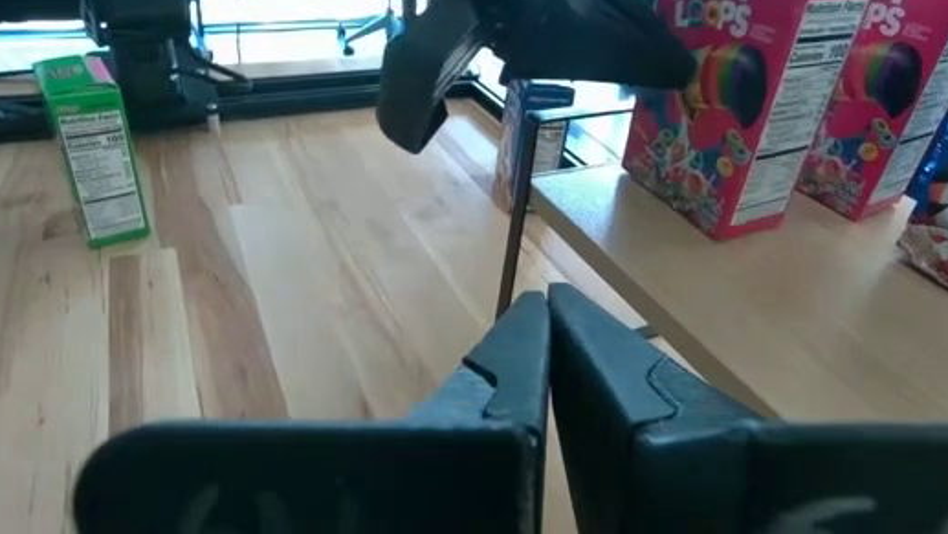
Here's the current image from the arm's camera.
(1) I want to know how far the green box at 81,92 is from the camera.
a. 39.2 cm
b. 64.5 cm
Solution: a
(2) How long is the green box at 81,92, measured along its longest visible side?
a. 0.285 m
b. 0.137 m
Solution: b
